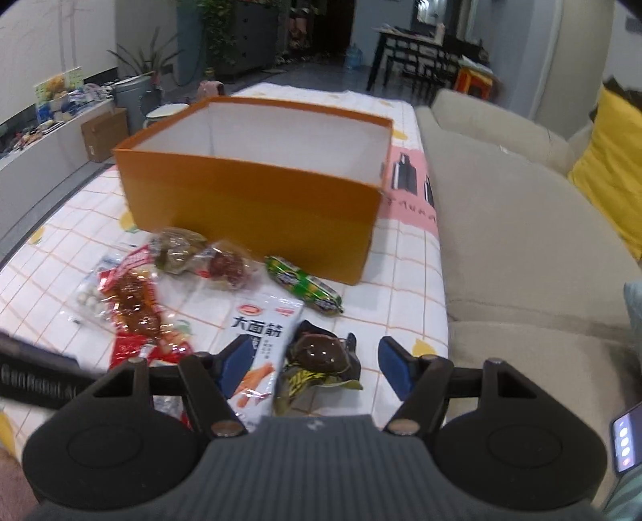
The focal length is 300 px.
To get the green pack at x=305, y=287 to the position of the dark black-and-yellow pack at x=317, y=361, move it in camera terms 0.01m to the right, 0.05m down and 0.06m back.
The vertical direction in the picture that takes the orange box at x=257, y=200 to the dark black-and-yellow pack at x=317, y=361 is down.
